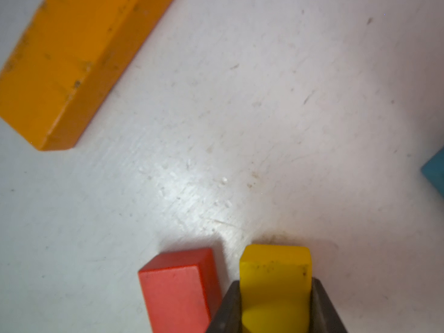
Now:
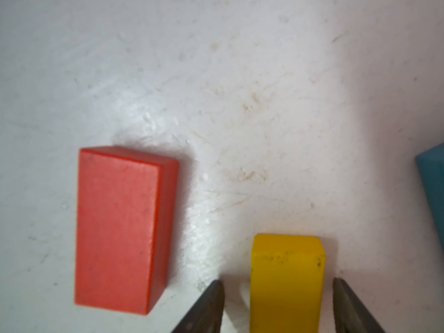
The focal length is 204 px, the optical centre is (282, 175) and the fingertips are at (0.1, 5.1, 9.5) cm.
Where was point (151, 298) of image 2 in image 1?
out of view
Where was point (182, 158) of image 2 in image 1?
[213, 244]
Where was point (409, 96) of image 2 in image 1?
[393, 118]
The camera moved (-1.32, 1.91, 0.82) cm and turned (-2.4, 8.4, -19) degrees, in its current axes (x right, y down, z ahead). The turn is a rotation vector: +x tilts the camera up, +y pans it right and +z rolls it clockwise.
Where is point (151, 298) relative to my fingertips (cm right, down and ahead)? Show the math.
Match in image 1: out of view, so can't triangulate
Depth by eye ~ 8.3 cm
Right of the camera ~ -5.3 cm
Down from the camera ~ 4.7 cm
Offset = (right, down, depth) - fingertips = (-5.3, 4.7, 8.3) - (0.1, 5.1, 9.5) = (-5.4, -0.4, -1.2) cm
Would closing now pinch that exact spot? no
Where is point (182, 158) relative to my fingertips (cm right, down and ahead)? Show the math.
Match in image 1: (213, 244)
Lens distortion: small, but non-square pixels can throw off triangulation
Depth by eye ~ 8.6 cm
Right of the camera = (x - centre x) * depth / focal length = (182 - 282) * 8.6 / 204 = -4.2 cm
Down from the camera = (y - centre y) * depth / focal length = (158 - 175) * 8.6 / 204 = -0.7 cm
Offset = (right, down, depth) - fingertips = (-4.2, -0.7, 8.6) - (0.1, 5.1, 9.5) = (-4.3, -5.8, -0.9) cm
Would closing now pinch that exact spot? no
